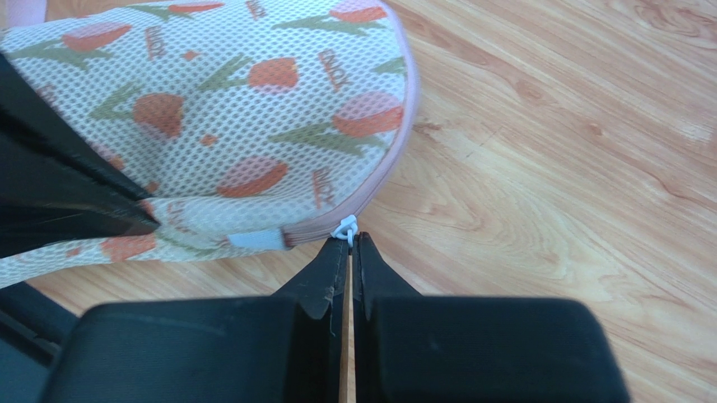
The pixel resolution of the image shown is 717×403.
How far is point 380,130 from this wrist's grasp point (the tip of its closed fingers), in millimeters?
48

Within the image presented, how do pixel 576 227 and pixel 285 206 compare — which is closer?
pixel 285 206

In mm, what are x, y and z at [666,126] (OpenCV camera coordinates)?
(205, -49, 234)

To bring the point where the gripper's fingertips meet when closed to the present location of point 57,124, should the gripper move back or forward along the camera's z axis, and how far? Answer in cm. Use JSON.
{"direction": "back", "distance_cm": 5.1}

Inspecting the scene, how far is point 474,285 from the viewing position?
213 mm

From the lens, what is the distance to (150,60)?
155 millimetres

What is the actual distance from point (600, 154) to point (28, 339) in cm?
36.1

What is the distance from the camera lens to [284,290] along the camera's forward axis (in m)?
0.087

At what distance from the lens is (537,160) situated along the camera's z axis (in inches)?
8.97

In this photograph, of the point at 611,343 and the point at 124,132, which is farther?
the point at 611,343

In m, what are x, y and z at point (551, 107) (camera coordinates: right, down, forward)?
(0.129, -0.061, 0.235)

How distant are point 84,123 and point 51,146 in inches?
2.74

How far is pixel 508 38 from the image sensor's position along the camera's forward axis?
0.798 ft

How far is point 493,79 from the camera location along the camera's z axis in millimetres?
237

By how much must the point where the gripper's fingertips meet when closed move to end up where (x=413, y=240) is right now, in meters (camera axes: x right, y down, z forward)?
(0.036, 0.007, 0.067)

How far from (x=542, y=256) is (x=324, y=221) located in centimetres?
15.3

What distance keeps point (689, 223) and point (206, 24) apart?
0.977 ft

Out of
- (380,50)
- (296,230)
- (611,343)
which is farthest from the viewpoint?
(611,343)

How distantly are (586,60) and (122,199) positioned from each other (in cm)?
28.1

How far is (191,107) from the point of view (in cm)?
15.0

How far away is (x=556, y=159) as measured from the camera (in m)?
0.228

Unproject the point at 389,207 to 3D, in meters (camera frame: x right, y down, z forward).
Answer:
(0.021, 0.004, 0.220)

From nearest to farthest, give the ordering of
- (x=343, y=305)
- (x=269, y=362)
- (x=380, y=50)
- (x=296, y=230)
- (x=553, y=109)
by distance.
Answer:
1. (x=269, y=362)
2. (x=343, y=305)
3. (x=296, y=230)
4. (x=380, y=50)
5. (x=553, y=109)

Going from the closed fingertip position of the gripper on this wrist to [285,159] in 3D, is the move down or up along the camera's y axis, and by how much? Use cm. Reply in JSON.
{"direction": "up", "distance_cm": 3.4}

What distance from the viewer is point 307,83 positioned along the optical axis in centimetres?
15.2

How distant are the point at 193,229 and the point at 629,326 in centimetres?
24.4

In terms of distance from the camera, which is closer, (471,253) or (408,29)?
(471,253)
